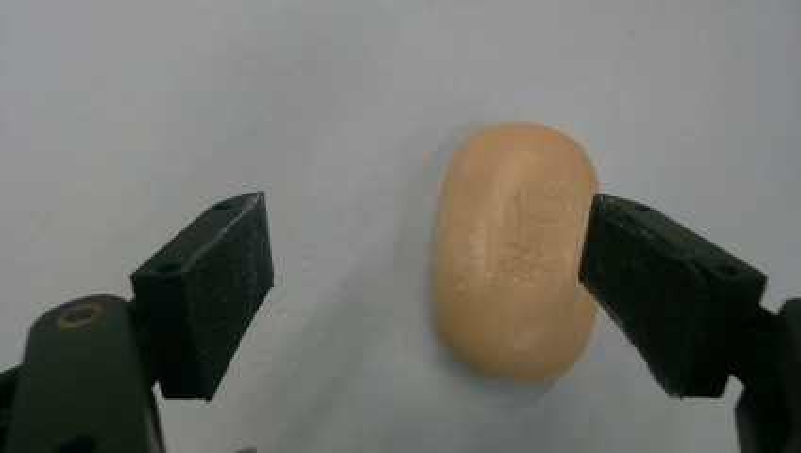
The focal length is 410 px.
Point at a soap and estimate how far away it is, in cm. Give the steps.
Location: (514, 251)
Edge pixels: (514, 123), (514, 380)
Span in pixels = 380 - 123 = 257 px
Physical span ~ 8.8 cm
Distance from the camera = focal length * physical span / span in pixels = 410 * 8.8 / 257 = 14.0 cm
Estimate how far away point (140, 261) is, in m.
0.162
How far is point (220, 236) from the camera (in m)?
0.080
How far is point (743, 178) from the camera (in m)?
0.166
